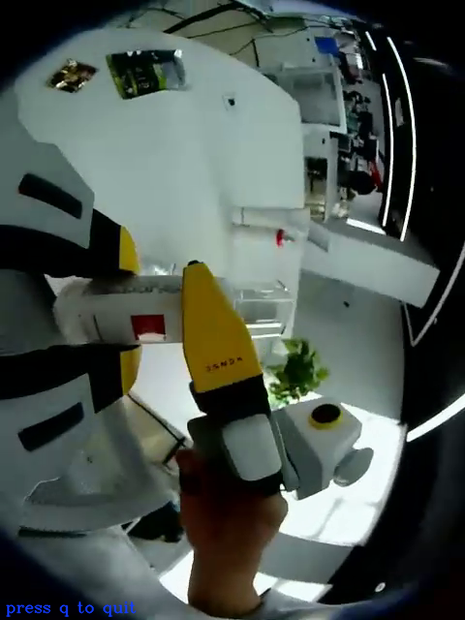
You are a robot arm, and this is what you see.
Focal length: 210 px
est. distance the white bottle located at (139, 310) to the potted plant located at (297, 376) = 107.4 centimetres
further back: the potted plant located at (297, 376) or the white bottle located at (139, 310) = the potted plant
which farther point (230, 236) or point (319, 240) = point (319, 240)
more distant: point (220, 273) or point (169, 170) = point (220, 273)
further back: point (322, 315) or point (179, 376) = point (322, 315)
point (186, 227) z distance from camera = 34.4 centimetres
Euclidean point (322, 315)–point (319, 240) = 162.6 centimetres
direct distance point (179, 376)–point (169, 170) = 43.1 centimetres
